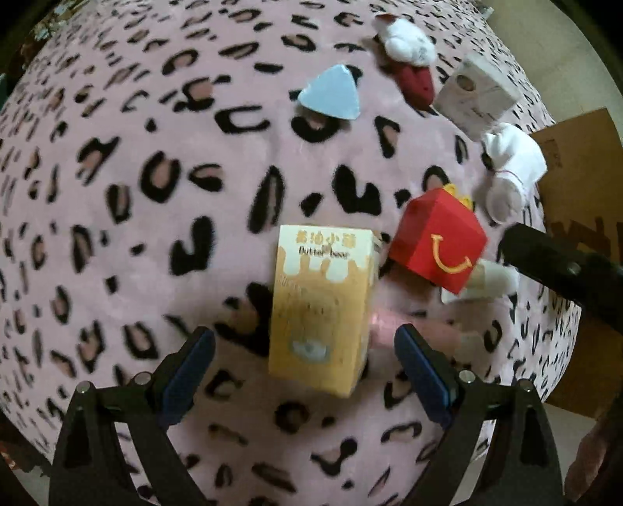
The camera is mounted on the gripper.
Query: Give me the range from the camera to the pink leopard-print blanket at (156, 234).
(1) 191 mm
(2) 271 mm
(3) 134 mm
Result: 3
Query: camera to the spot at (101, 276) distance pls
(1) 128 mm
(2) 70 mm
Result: 1
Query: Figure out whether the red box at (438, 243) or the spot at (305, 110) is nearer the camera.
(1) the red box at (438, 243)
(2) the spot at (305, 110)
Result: 1
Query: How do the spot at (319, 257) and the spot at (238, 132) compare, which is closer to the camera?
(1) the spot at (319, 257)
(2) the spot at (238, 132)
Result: 1
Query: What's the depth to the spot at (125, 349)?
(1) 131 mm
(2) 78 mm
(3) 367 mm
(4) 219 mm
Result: 1
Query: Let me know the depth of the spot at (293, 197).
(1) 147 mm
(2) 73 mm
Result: 1
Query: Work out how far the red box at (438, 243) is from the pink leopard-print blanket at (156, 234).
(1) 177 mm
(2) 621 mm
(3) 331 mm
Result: 1
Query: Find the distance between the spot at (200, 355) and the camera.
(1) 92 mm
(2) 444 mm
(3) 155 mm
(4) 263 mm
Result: 1
